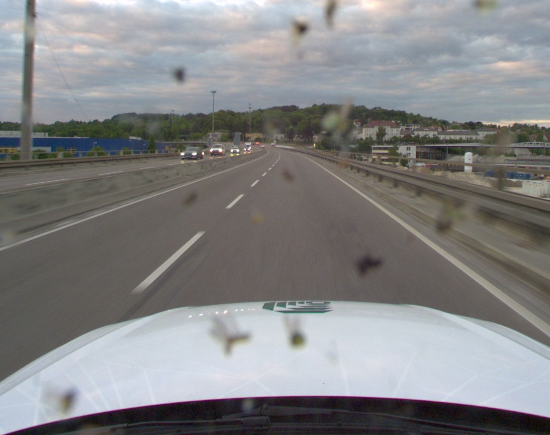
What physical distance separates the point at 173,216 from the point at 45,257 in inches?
133

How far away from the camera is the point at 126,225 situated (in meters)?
8.52

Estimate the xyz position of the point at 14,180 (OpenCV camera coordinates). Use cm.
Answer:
(-1131, -165, 1867)

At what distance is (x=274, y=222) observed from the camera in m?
8.57

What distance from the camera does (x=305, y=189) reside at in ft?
48.0

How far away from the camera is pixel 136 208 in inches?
425

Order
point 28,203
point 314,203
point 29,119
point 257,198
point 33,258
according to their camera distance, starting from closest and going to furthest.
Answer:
point 33,258, point 28,203, point 314,203, point 257,198, point 29,119

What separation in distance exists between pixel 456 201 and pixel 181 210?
20.3 feet

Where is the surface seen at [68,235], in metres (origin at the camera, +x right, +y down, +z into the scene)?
(-3.62, 0.27, 7.66)

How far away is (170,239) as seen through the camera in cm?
724

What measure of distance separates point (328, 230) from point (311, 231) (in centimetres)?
34

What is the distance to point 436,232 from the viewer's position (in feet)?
23.7

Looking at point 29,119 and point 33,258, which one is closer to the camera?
point 33,258

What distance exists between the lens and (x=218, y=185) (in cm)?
1654

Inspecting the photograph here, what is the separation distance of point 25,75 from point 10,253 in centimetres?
3060

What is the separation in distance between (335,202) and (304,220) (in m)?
2.92

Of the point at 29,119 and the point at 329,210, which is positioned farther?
the point at 29,119

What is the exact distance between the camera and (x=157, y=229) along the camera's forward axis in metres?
8.08

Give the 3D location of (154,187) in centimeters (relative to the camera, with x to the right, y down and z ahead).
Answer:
(-439, -113, 1560)

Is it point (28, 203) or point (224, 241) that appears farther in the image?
point (28, 203)

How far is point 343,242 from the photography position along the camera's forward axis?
664cm

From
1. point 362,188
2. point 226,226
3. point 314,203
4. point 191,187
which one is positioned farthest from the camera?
point 191,187

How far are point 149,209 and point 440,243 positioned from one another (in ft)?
23.0
